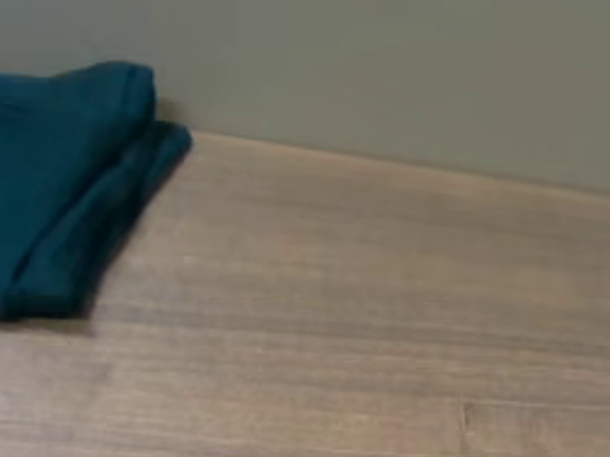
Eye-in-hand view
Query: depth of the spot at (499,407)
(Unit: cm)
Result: 37.3
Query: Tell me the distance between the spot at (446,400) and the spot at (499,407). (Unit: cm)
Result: 2.7
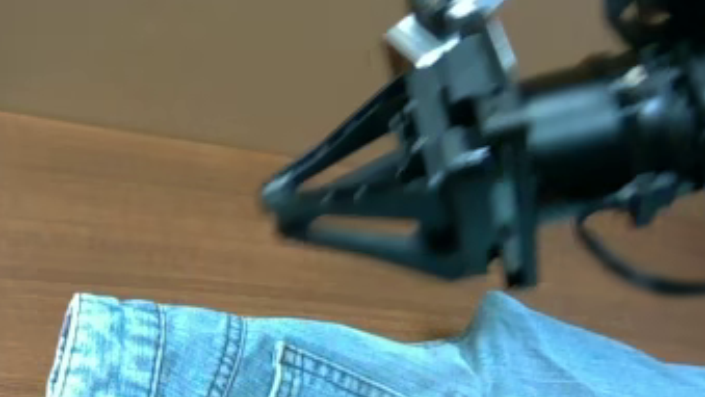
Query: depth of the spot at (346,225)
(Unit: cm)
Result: 27.9
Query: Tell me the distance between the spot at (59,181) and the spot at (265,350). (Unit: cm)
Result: 25.2
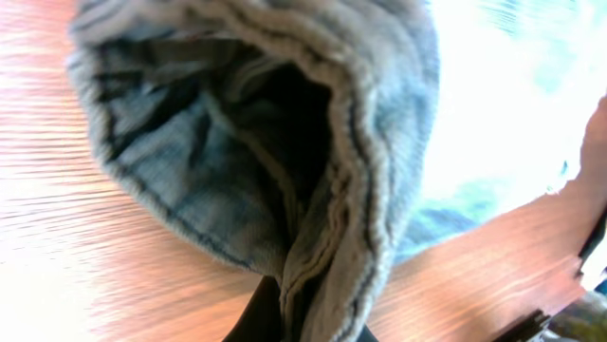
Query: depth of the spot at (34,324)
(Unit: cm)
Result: 15.2
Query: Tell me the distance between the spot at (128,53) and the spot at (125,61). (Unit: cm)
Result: 0.3
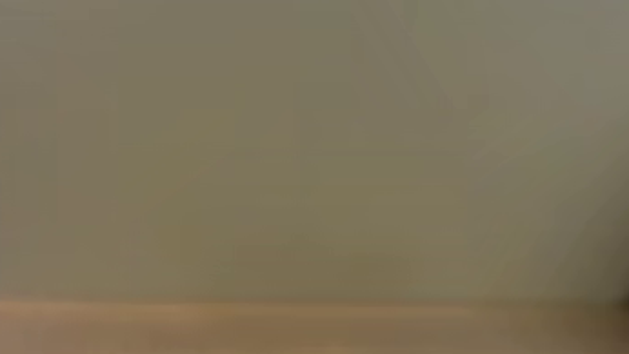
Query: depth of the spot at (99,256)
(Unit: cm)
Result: 59.8
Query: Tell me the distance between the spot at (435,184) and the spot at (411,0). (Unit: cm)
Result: 20.7
